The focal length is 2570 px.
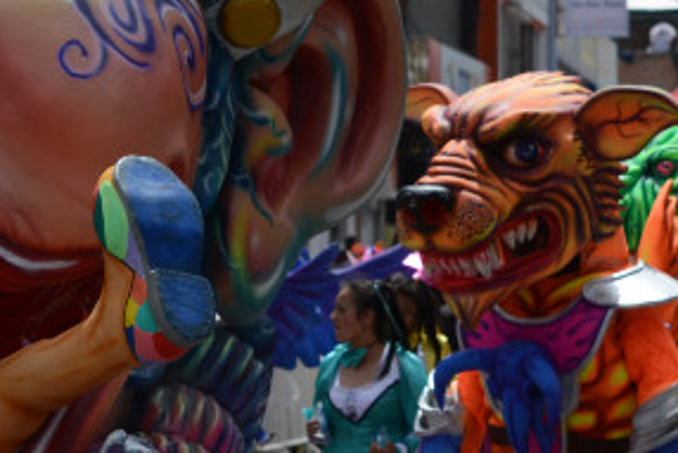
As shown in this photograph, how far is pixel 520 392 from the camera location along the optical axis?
283 inches

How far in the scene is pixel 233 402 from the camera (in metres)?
3.97

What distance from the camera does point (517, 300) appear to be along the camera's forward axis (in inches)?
285

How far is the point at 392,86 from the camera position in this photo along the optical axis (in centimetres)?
389

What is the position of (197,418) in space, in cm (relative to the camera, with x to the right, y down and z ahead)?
(-21, 28, 374)

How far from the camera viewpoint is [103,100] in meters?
3.28

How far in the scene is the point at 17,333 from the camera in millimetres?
3686

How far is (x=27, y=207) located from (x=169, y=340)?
10.9 inches

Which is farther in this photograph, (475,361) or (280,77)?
(475,361)

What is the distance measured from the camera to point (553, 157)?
7.12 metres

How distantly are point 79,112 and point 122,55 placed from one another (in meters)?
0.12

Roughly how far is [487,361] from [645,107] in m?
0.83

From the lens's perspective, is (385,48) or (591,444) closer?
(385,48)

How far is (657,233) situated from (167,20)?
468 centimetres

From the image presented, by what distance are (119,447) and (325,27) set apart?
0.80m

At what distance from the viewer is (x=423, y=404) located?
296 inches

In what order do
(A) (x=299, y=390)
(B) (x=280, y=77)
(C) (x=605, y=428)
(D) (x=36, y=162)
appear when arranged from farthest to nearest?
(A) (x=299, y=390) → (C) (x=605, y=428) → (B) (x=280, y=77) → (D) (x=36, y=162)

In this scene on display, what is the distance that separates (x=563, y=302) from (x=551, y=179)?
0.35 m

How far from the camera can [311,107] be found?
385cm

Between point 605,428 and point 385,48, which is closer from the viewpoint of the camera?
point 385,48

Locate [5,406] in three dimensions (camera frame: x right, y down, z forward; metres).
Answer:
(-0.42, 0.23, 3.23)

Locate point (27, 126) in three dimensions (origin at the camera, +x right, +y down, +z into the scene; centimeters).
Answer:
(-39, -13, 322)

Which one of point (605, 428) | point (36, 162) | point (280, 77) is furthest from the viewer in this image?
point (605, 428)
